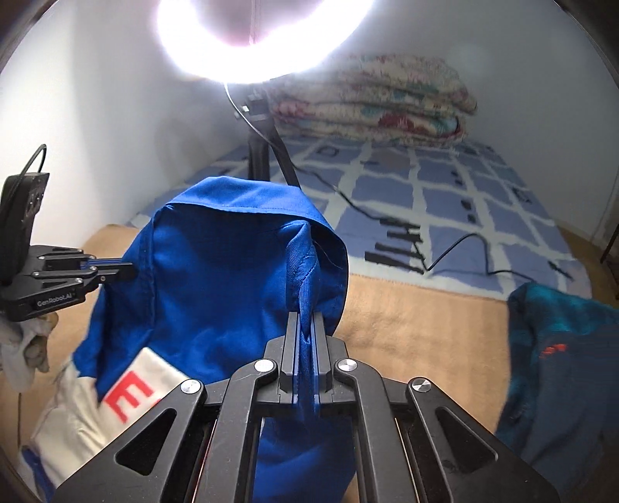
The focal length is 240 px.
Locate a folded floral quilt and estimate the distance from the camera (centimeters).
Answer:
(379, 104), 60.1 centimeters

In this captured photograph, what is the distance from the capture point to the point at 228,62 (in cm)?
22.3

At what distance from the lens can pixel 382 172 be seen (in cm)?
50.4

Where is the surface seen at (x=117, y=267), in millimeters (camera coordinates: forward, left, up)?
(168, 166, -7)

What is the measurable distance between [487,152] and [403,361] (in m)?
1.050

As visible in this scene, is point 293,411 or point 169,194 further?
point 169,194

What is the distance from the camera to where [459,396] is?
0.485ft

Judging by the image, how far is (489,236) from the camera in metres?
0.328

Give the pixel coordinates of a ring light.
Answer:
[263,35]

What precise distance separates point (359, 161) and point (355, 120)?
0.236 m

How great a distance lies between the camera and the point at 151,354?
186mm

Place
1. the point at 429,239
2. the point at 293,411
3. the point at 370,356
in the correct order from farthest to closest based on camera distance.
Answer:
the point at 429,239 → the point at 370,356 → the point at 293,411

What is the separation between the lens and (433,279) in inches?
10.38

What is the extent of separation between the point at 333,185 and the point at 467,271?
0.982 ft

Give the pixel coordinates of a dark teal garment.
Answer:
(560, 348)

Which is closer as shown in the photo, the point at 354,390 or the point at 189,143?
the point at 354,390

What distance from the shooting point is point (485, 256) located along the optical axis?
0.291m

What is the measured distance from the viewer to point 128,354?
18.5cm

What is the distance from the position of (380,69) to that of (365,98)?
0.116m

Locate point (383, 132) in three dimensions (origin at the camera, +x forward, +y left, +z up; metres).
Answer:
(0.665, -0.262, 0.411)
